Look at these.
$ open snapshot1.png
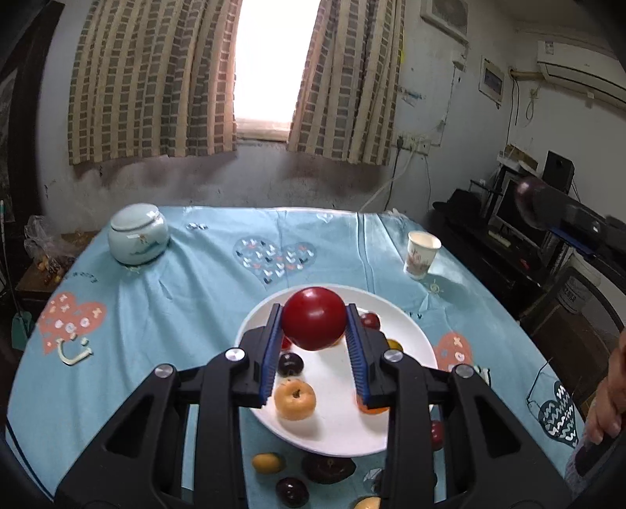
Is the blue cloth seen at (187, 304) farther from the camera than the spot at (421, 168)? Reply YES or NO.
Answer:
NO
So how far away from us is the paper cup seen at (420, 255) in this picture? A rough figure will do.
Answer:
445 millimeters
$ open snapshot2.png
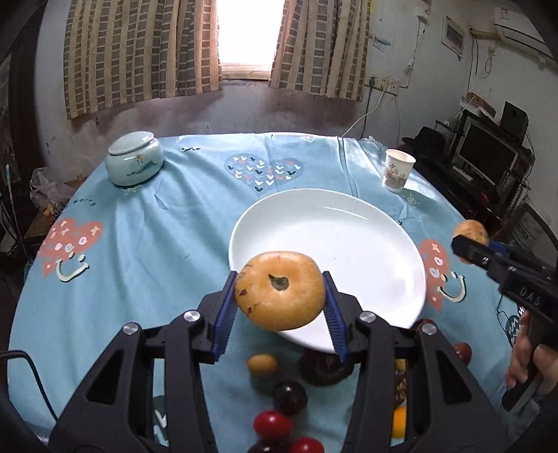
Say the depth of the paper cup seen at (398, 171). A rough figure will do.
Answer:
403 millimeters
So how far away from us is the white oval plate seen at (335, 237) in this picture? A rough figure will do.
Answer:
307 millimeters
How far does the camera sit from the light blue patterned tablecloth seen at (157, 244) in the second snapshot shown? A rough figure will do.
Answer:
265 millimeters
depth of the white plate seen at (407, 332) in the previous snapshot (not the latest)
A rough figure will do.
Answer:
321 millimeters
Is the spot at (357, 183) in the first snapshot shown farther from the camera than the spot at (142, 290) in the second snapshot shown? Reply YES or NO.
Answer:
YES
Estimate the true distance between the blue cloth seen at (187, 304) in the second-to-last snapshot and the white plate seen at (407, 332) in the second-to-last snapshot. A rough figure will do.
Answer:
333 millimeters
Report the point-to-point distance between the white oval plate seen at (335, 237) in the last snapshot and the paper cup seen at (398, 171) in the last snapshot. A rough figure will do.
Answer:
239 millimeters
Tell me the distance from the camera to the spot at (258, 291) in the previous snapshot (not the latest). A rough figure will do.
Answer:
384 millimeters
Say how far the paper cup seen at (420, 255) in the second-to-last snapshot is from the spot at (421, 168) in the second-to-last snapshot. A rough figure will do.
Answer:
945 millimeters
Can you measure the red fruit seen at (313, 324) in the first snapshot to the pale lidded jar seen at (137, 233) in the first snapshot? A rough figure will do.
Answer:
408 millimeters
